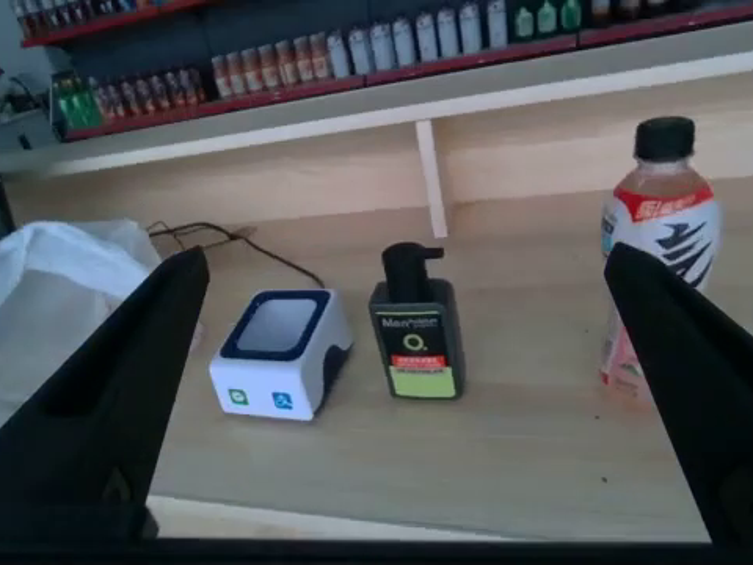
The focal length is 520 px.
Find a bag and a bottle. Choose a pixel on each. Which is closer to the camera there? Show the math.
Bag: at (58, 273), depth: about 65.5 cm
Bottle: at (411, 305), depth: about 37.4 cm
Depths: 37.4 < 65.5
Closer: bottle
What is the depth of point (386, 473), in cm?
37.8
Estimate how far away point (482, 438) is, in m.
0.385
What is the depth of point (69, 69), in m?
2.409
